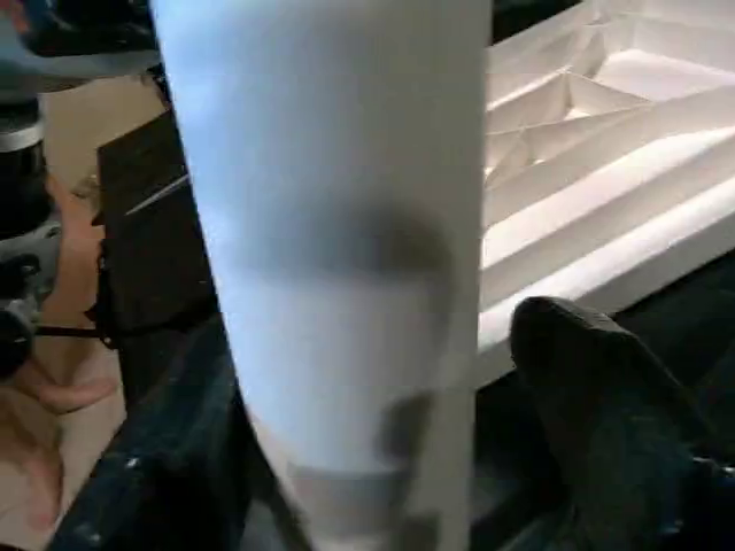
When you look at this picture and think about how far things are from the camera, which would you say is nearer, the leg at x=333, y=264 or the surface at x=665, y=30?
The nearer one is the leg at x=333, y=264.

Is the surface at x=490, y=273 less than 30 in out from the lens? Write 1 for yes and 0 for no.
1

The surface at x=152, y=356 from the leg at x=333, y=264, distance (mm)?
Best guess: 344 mm.

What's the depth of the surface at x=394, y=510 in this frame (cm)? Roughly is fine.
Roughly 7 cm from the viewpoint.

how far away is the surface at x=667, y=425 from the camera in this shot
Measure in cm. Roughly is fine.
The depth is 6 cm.

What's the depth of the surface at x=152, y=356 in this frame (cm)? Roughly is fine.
The depth is 35 cm.

